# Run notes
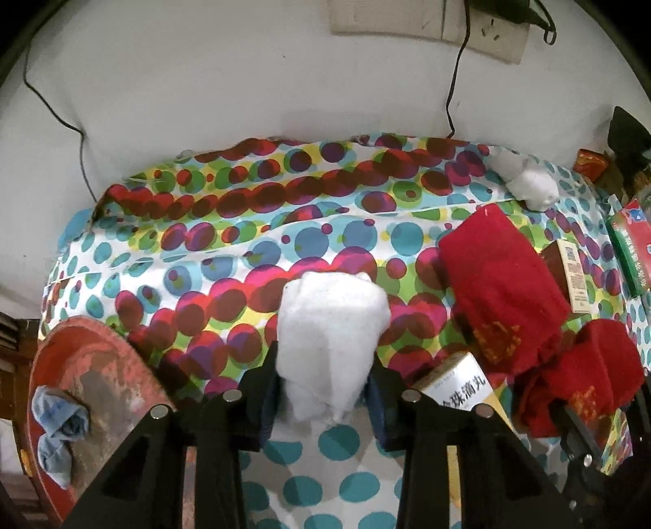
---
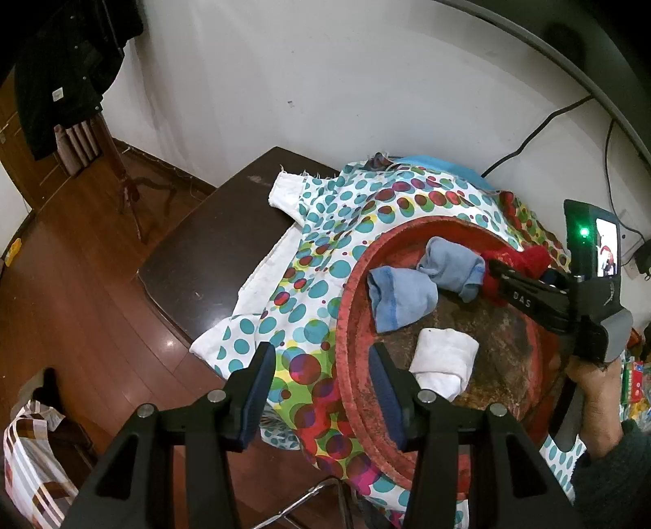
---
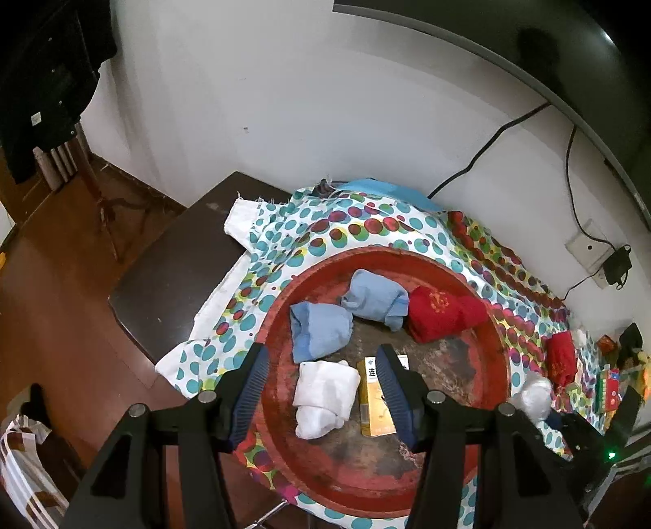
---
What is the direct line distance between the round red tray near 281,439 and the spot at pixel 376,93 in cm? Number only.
50.8

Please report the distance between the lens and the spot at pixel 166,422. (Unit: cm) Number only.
6.3

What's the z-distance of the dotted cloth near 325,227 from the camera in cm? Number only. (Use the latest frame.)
36.3

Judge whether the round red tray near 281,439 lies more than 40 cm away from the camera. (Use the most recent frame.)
no

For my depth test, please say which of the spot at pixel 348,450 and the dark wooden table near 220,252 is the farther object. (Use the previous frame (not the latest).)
dark wooden table near 220,252

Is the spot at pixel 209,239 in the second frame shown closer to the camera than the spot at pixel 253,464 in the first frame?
no

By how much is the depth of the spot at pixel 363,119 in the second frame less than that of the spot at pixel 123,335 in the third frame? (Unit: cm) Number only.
36.5

